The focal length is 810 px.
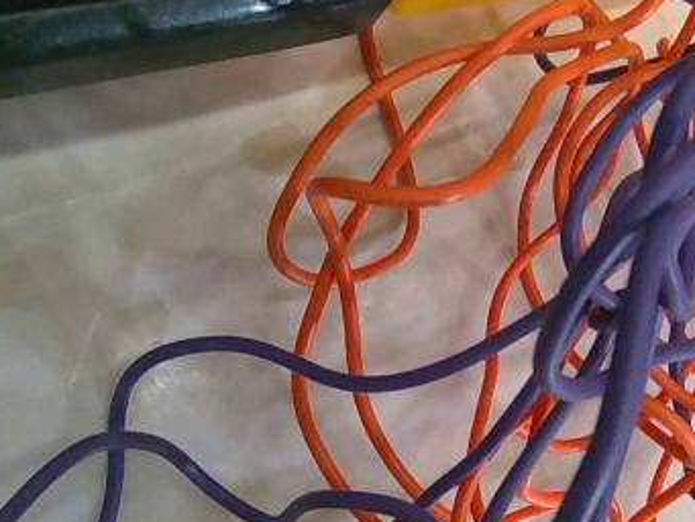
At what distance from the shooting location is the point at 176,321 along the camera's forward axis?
10.5 centimetres

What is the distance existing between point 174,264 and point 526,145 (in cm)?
6.0

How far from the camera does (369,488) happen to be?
0.11 m

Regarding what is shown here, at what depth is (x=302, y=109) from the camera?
11.7 cm

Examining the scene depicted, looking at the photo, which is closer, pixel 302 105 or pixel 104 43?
pixel 104 43

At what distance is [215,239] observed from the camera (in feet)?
0.36

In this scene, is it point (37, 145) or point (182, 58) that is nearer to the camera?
point (182, 58)

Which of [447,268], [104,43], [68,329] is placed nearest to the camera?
[104,43]

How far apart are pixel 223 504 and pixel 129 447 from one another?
0.01m

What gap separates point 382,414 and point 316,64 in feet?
0.17

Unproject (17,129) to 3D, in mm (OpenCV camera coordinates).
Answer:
(-39, -16, 102)

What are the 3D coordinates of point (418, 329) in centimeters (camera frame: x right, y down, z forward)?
(1.1, 1.0, 11.8)

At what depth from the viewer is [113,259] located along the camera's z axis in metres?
0.10

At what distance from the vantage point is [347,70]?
0.396 feet

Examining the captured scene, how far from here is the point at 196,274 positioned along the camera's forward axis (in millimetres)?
107

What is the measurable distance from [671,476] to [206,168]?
89mm

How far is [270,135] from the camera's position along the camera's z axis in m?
0.11
